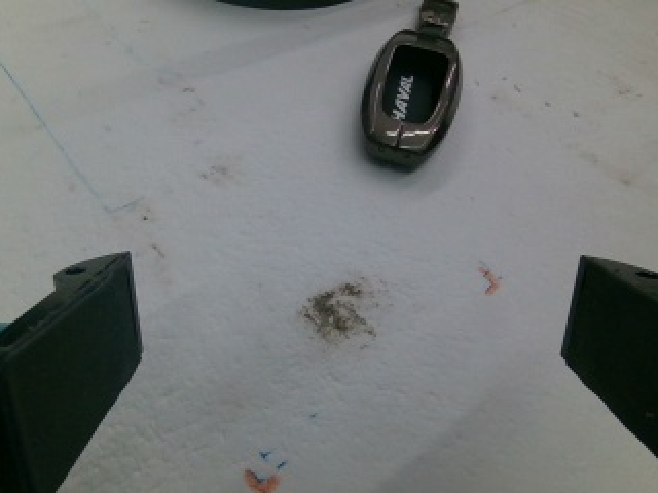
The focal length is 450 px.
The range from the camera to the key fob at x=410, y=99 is 19.8 centimeters.
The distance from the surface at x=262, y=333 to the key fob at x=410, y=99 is 12.3 centimeters.
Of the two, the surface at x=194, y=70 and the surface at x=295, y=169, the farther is the surface at x=194, y=70.
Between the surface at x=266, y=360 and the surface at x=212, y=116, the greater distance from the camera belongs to the surface at x=212, y=116.
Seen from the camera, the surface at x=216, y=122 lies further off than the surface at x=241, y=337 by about 5.6 centimeters.
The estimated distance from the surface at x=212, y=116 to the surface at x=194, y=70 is 3.5 centimeters.
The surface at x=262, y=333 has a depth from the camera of 13.9 centimeters.
